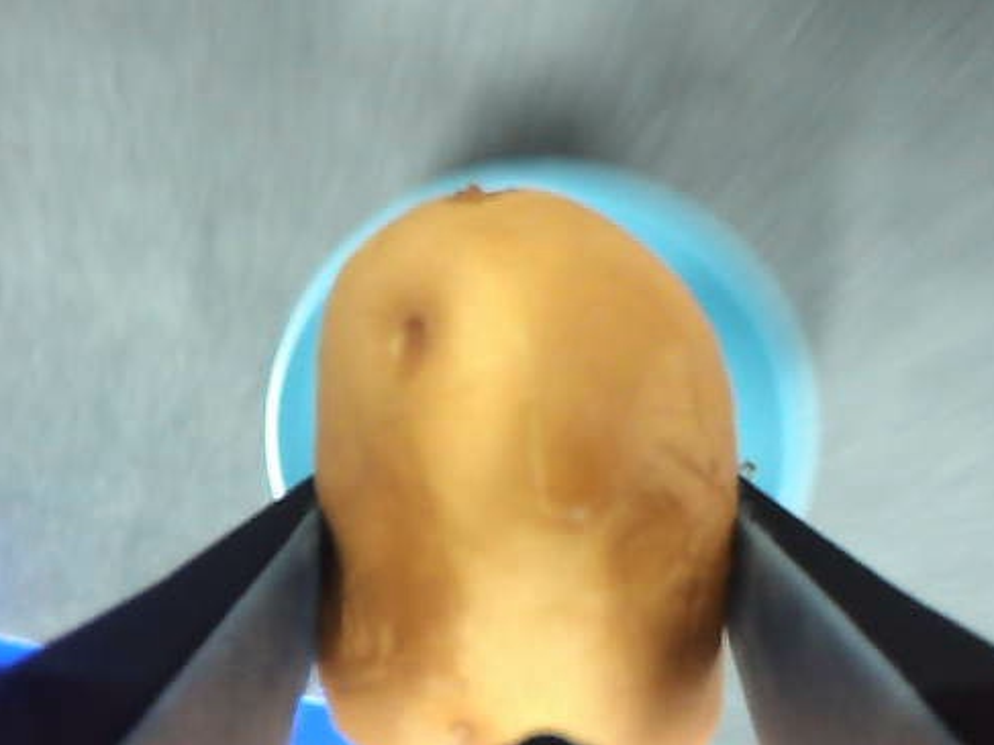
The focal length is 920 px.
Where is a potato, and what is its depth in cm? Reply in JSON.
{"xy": [525, 464], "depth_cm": 9.4}
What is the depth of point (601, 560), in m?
0.10
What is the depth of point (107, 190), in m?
0.25
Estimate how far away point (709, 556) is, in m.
0.11
